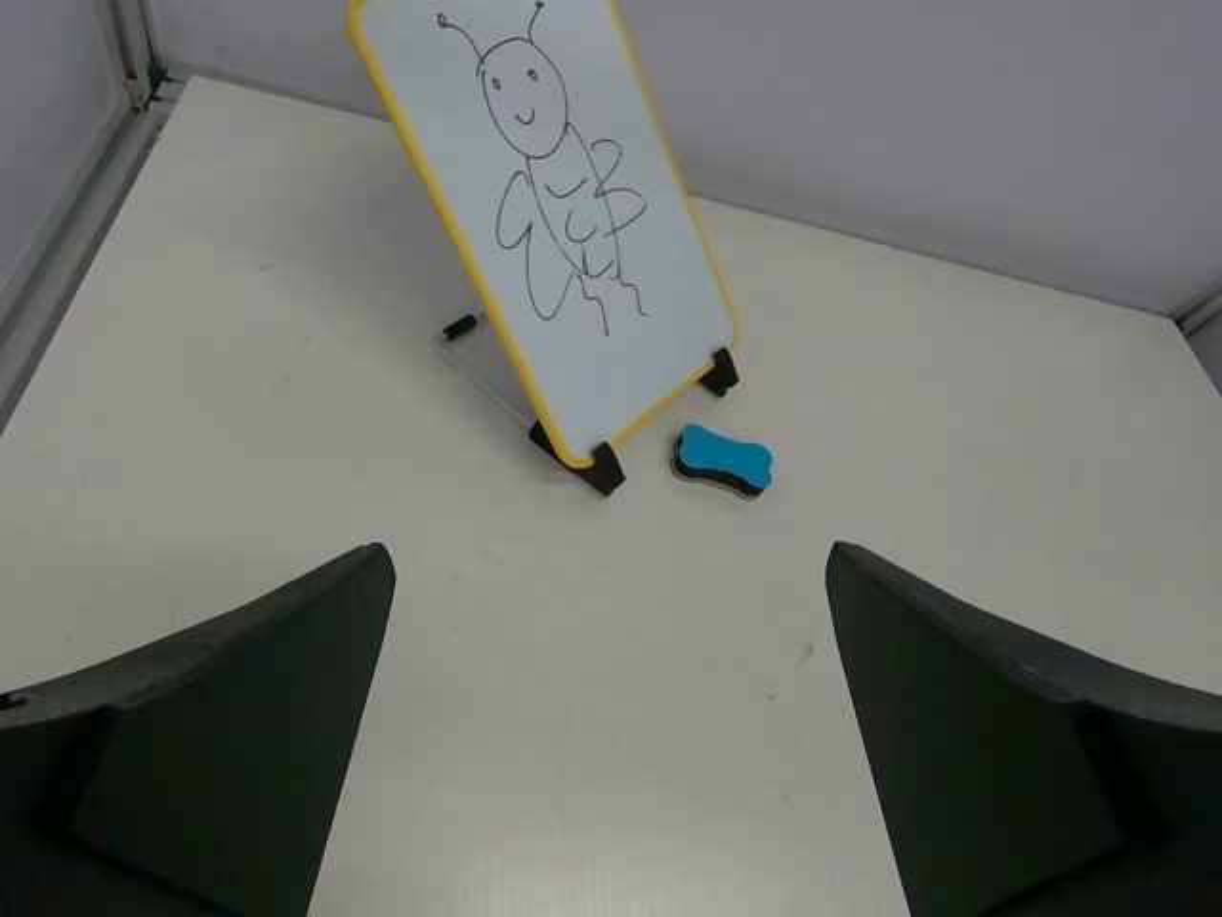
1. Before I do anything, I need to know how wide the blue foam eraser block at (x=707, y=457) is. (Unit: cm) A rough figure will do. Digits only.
4
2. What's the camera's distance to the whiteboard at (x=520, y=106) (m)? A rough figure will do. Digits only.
0.46
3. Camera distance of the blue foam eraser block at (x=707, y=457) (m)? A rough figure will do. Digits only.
0.54
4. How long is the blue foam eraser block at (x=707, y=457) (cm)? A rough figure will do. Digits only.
7
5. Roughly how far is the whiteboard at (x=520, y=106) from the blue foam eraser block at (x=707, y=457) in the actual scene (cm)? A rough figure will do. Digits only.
26
